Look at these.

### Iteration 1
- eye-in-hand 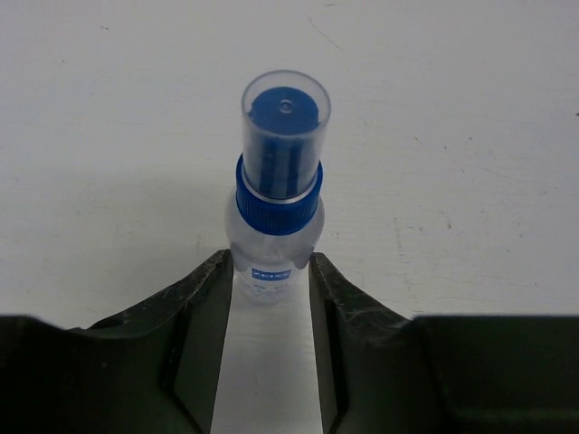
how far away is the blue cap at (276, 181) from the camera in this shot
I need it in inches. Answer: 3.3

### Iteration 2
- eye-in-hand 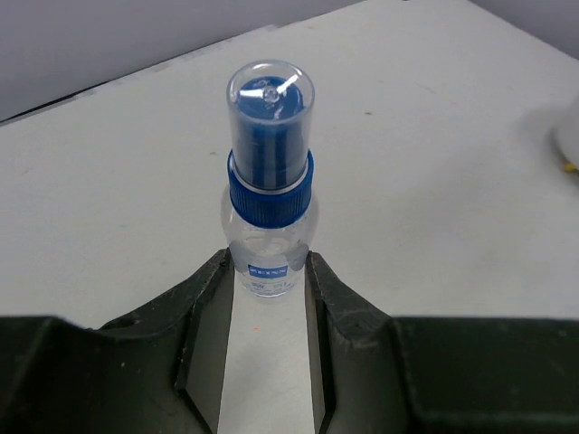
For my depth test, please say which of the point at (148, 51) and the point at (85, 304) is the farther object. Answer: point at (148, 51)
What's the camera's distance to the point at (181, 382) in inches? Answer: 2.9
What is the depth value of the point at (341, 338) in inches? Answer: 2.5
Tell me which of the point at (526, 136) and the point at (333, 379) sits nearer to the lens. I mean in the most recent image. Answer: point at (333, 379)
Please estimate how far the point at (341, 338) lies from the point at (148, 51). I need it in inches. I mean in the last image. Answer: 20.9
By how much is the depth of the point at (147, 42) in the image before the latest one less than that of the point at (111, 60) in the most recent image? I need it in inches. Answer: 8.7
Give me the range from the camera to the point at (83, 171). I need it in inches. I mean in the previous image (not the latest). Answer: 7.9
